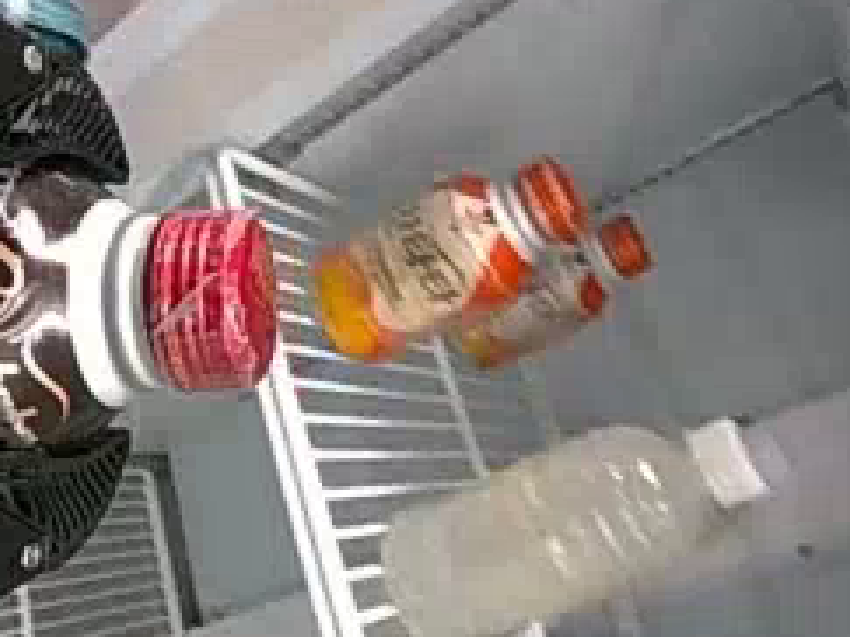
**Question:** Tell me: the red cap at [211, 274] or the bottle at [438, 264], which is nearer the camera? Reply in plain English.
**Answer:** Of the bottle at [438, 264] and the red cap at [211, 274], the one nearer the lens is the red cap.

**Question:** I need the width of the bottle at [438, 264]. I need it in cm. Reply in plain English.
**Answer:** Measured across, the bottle at [438, 264] comes to 5.7 centimeters.

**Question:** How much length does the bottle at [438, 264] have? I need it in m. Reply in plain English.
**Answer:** The estimate for the length of the bottle at [438, 264] is 0.131 meters.

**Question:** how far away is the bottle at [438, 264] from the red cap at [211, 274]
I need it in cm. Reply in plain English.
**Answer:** A string stretched from the red cap at [211, 274] to the bottle at [438, 264] would measure 19.2 centimeters.

